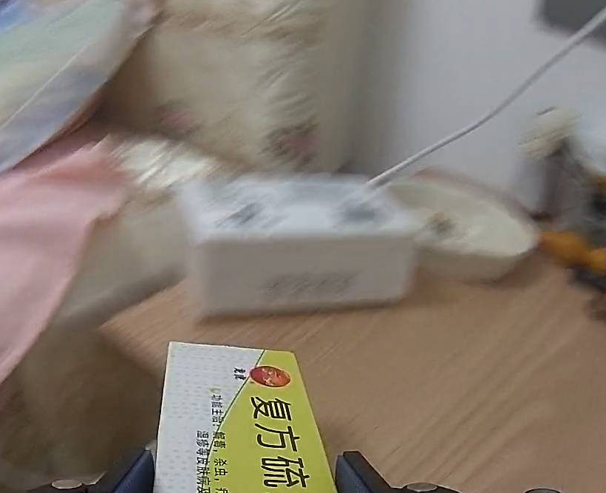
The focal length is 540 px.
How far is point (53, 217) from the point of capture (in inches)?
15.83

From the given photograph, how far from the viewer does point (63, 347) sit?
1.259 feet

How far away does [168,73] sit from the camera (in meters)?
0.63

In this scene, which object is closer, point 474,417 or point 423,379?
point 474,417

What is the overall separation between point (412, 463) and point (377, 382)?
0.06 m

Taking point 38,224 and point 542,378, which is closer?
point 542,378

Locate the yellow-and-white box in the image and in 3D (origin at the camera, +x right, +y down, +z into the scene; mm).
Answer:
(249, 485), at (-12, 57, 123)

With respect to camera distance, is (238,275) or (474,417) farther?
(238,275)

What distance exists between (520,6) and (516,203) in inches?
8.27

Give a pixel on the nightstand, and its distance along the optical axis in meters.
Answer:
(508, 395), 0.289 meters

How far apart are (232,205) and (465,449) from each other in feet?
0.59

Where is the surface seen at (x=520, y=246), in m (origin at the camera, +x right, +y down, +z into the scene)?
(0.170, -0.004, 0.412)

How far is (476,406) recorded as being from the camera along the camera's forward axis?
0.913 feet

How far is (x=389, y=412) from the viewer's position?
0.26 meters

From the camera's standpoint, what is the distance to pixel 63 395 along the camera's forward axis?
0.39 metres

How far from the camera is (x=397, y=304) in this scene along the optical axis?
353mm

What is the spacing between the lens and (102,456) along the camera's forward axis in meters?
0.43

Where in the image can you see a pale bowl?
[464, 236]

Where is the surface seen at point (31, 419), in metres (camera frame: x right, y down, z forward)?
(-0.204, 0.127, 0.366)

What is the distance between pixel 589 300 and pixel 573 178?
5.50 inches
